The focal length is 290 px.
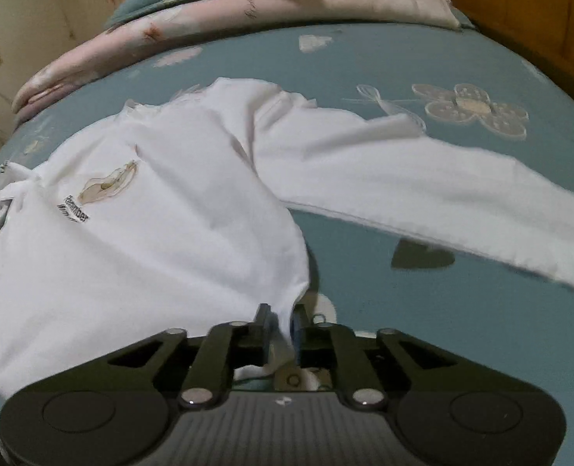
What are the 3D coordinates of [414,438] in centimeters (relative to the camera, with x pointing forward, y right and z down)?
(4.1, 2.4, 3.9)

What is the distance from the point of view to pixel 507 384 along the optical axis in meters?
0.049

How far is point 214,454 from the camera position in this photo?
0.123 ft

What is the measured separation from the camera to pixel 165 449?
0.039 m

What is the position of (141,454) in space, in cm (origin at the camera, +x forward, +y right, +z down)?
(3.6, -2.7, 4.0)

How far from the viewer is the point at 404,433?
0.043 meters

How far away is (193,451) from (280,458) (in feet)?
0.051

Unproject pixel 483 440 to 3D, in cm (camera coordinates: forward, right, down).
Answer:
(3.5, 3.9, 4.0)

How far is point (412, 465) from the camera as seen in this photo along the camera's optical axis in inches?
1.37

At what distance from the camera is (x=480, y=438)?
0.037 m

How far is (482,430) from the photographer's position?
0.126 ft

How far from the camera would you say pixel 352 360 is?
7.0 cm

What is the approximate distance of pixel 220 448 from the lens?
39 mm
